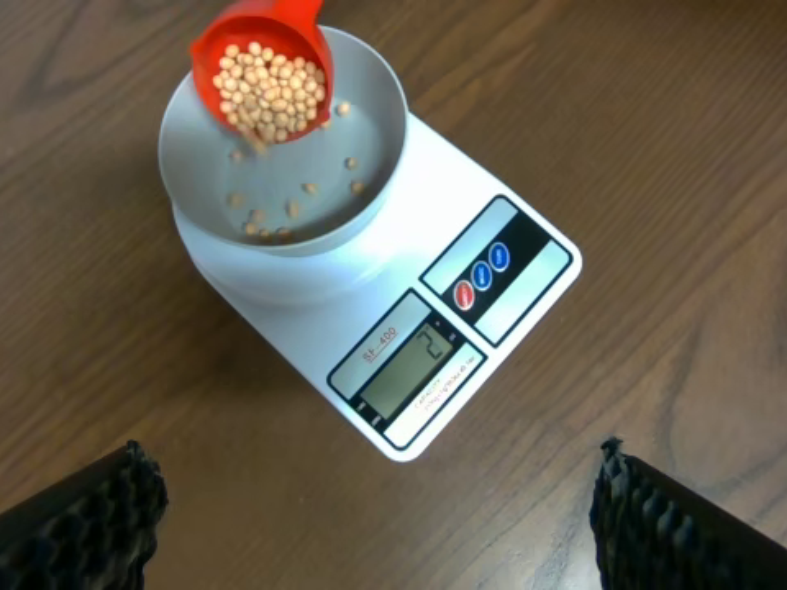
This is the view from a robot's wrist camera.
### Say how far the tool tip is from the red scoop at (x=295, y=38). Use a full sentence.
The separation between the fingertips and the red scoop at (x=295, y=38) measures 197mm.

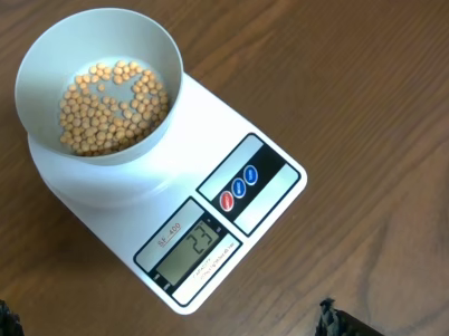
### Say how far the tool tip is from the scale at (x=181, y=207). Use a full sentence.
The separation between the fingertips and the scale at (x=181, y=207) measures 194mm.

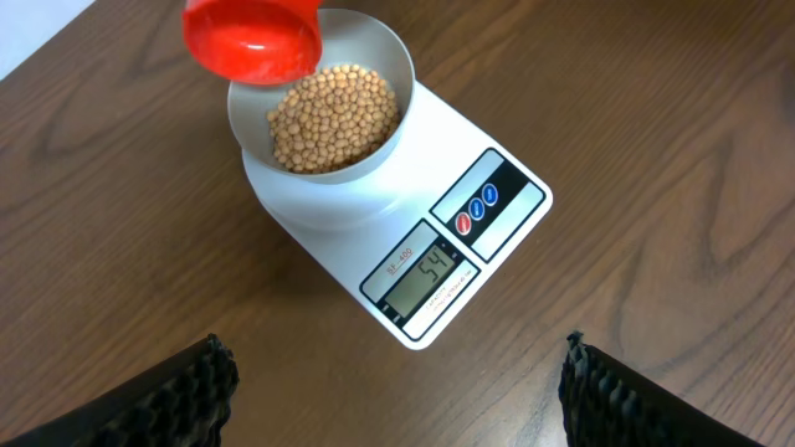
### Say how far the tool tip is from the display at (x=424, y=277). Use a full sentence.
The separation between the fingertips and the display at (x=424, y=277) measures 186mm.

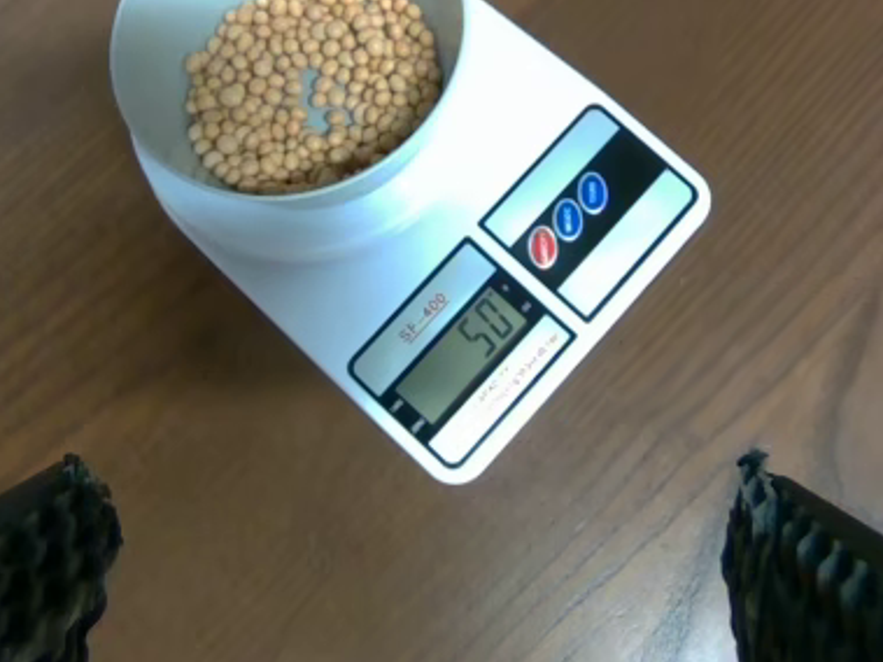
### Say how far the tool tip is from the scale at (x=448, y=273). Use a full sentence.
The separation between the fingertips and the scale at (x=448, y=273) measures 192mm.

